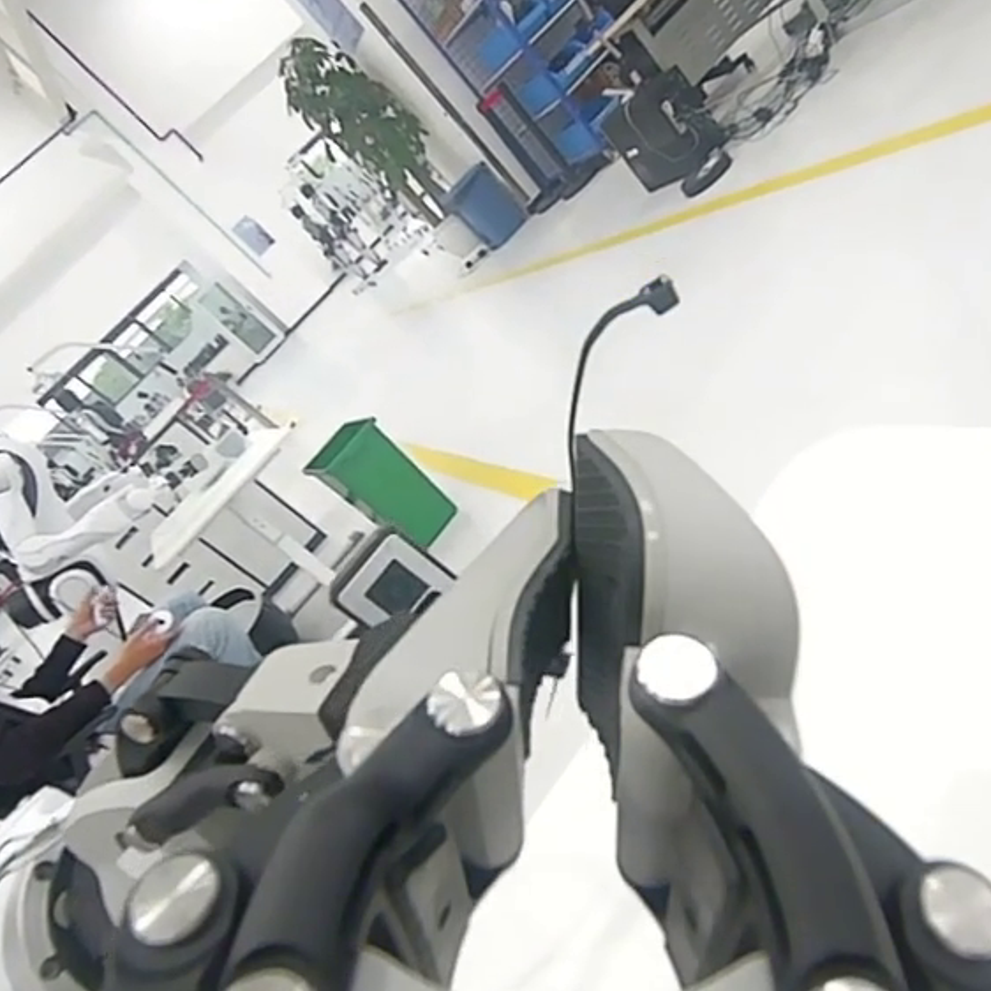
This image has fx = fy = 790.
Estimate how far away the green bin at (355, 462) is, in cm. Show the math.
Actual size ≈ 49.0 cm
Opposite edges: (328, 437), (447, 525)
Size in pixels = √((447 - 328)² + (525 - 437)²) = 148 px
Depth = focal length · actual size / size in pixels = 790 · 49.0 / 148 = 261.6 cm
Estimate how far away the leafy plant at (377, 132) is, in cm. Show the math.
Actual size ≈ 130.7 cm
Opposite edges: (284, 55), (438, 182)
Size in pixels = √((438 - 284)² + (182 - 55)²) = 200 px
Depth = focal length · actual size / size in pixels = 790 · 130.7 / 200 = 516.3 cm
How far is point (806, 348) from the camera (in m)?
1.969
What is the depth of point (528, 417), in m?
2.956
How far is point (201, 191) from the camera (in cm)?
615.1
